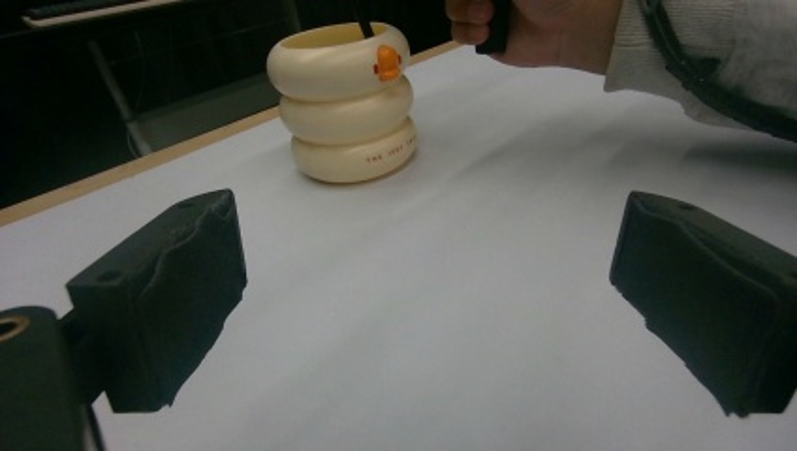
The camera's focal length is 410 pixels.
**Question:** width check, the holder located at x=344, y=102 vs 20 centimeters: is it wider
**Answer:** no

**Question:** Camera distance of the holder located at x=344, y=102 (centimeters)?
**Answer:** 27.3

